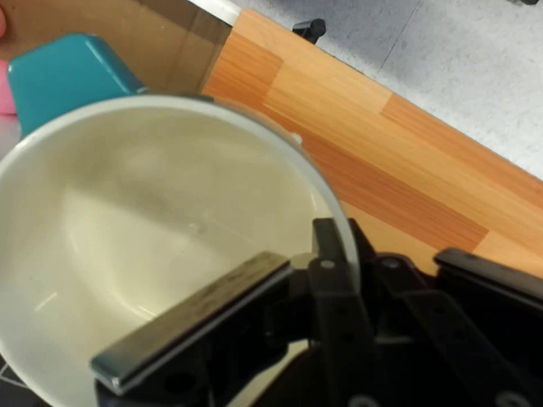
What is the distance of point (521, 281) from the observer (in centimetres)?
11.6

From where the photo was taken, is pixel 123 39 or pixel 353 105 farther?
pixel 123 39

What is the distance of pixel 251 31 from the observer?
0.785 ft

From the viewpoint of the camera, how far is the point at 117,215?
188 millimetres

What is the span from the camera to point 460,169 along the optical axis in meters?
0.272

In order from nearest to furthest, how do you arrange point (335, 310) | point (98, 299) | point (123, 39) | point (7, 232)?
point (335, 310)
point (7, 232)
point (98, 299)
point (123, 39)

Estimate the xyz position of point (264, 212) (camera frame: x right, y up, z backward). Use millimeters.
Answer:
(-3, -4, -186)

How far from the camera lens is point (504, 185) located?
276 mm

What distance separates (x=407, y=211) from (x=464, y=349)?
20.7 centimetres

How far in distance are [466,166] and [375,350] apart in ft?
0.727

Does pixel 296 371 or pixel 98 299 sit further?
pixel 98 299

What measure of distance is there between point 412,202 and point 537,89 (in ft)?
2.482

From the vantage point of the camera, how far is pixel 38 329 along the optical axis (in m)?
0.168

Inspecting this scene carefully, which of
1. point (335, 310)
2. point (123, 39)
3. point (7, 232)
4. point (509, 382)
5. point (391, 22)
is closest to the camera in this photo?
point (509, 382)

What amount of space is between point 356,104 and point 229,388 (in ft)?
0.647

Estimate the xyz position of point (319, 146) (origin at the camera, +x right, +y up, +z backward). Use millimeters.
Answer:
(31, 37, -265)

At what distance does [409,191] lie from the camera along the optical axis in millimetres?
277

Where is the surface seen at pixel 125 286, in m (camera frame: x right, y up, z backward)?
(-0.068, -0.039, -0.195)

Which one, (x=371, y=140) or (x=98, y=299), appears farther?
(x=371, y=140)

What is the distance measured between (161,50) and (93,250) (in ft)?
0.674

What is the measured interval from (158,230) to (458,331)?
13.9cm

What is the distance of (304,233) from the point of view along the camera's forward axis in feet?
0.599

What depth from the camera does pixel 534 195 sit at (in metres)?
0.279
